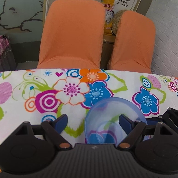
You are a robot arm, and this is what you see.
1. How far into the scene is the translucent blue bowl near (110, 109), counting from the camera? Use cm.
16 cm
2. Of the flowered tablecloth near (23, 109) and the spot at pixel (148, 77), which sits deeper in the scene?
The spot at pixel (148, 77)
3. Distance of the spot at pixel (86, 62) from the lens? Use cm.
62 cm
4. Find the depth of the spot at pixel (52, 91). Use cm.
19 cm
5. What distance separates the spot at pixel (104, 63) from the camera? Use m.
0.99 m
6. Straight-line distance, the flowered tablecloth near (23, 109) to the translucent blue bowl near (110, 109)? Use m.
0.15 m
